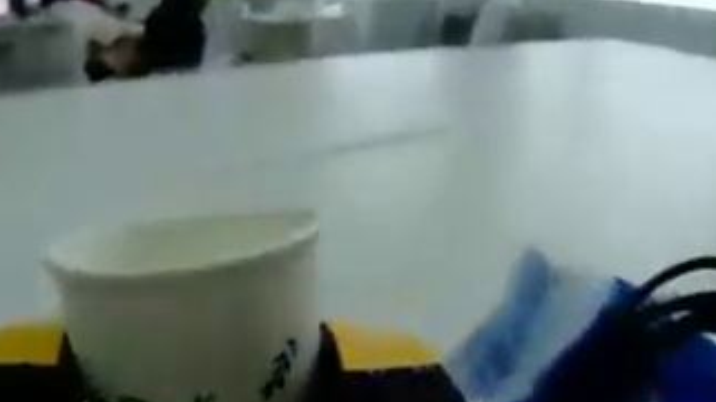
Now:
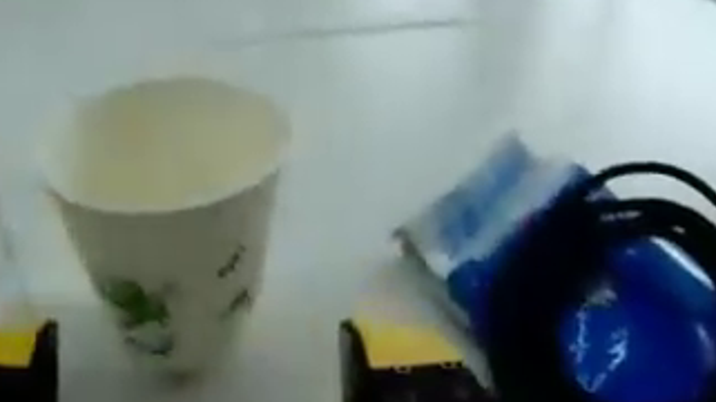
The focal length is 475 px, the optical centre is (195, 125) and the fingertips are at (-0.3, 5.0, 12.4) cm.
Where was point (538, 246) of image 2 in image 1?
[584, 371]
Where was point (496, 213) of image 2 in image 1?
[531, 344]
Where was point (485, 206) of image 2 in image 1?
[516, 338]
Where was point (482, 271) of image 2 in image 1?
out of view
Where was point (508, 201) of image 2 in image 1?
[542, 328]
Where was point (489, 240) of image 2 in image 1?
[529, 376]
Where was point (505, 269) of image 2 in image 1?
[549, 401]
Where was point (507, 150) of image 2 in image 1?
[528, 268]
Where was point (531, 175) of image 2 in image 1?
[561, 292]
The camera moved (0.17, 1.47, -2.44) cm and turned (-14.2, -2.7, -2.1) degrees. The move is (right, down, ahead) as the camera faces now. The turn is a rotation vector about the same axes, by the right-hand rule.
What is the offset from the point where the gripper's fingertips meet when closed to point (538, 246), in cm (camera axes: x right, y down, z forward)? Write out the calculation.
In image 1: (584, 371)
Lens distortion: too large to triangulate
Estimated depth ≈ 13.1 cm
Right of the camera ≈ 12.1 cm
Down from the camera ≈ 4.3 cm
Offset = (right, down, depth) − fingertips = (12.1, 4.3, 13.1) − (-0.3, 5.0, 12.4) = (12.4, -0.7, 0.7) cm
Would the fingertips close on that exact spot? no
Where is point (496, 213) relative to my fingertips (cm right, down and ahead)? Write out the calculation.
In image 1: (531, 344)
Lens distortion: too large to triangulate
Estimated depth ≈ 16.6 cm
Right of the camera ≈ 12.5 cm
Down from the camera ≈ 3.6 cm
Offset = (right, down, depth) − fingertips = (12.5, 3.6, 16.6) − (-0.3, 5.0, 12.4) = (12.8, -1.4, 4.2) cm
Would the fingertips close on that exact spot? no
